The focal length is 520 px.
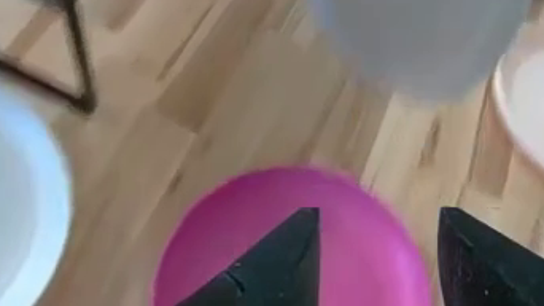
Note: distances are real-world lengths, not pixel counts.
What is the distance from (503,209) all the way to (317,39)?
230 mm

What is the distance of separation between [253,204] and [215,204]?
0.030m

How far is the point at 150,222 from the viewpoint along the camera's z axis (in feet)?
1.225

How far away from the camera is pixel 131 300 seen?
0.352m

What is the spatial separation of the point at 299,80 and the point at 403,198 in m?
0.134

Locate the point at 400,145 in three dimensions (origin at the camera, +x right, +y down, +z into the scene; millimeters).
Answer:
(114, -6, 446)

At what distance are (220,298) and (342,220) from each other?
341 mm

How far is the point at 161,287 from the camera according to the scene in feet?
1.112

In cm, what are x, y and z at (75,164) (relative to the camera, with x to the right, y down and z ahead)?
(-13.4, 0.8, 37.6)

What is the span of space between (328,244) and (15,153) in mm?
223

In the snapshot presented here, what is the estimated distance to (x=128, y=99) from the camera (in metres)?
0.402

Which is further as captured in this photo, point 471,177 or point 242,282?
point 471,177

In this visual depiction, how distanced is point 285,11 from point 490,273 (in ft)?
1.378

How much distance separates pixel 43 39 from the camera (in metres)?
0.403

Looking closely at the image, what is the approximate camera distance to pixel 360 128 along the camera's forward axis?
17.44 inches

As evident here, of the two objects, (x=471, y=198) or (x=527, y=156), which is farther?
(x=527, y=156)

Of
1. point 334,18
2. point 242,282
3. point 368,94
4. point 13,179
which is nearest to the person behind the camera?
point 242,282

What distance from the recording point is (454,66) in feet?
0.872

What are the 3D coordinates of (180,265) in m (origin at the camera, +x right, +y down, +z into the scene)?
(-0.059, 0.074, 0.354)

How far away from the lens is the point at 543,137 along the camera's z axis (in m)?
0.491

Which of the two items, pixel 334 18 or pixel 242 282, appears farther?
pixel 334 18

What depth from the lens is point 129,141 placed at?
39.1 cm

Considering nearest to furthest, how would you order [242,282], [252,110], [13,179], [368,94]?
[242,282] → [13,179] → [252,110] → [368,94]
